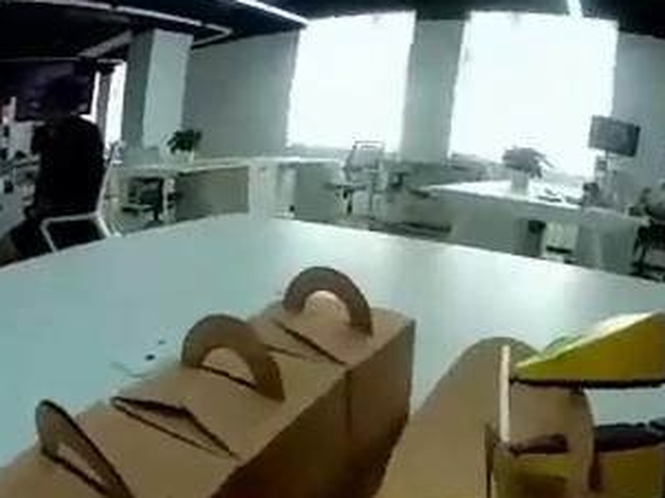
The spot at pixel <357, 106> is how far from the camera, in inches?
190.6 inches
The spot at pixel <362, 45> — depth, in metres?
4.724 metres
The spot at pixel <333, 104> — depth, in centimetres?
496.5 centimetres
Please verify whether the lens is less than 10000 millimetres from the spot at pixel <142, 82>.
yes
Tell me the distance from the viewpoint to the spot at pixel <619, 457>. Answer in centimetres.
10.5 centimetres
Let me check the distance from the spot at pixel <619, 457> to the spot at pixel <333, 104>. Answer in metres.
5.127 metres
